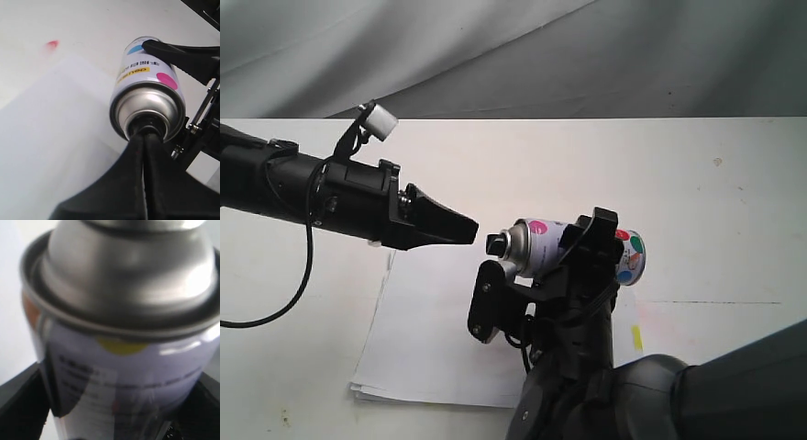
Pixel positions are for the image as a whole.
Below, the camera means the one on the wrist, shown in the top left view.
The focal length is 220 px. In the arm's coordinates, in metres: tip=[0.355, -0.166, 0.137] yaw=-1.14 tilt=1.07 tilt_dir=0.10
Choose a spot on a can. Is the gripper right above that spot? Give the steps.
Can: pixel (149, 94)
Going straight down, the gripper lands at: (60, 209)
Offset right in the image ≈ 0.001 m
Offset up in the image ≈ 0.043 m
Image right, in the arm's axes = (cos(yaw), sin(yaw)) = (cos(-1.14), sin(-1.14)) = (0.418, -0.909)
Image up, in the arm's axes = (-sin(yaw), cos(yaw)) = (0.909, 0.418)
Move = offset right * image right + offset up * image up = 0.001 * (0.418, -0.909) + 0.043 * (0.909, 0.418) = (0.040, 0.017) m
New position = tip + move = (0.355, -0.166) + (0.040, 0.017) = (0.395, -0.149) m
Length of the move = sqrt(0.040^2 + 0.017^2) = 0.043 m
Lined up (within 0.02 m)? 0.043 >= 0.02, so no
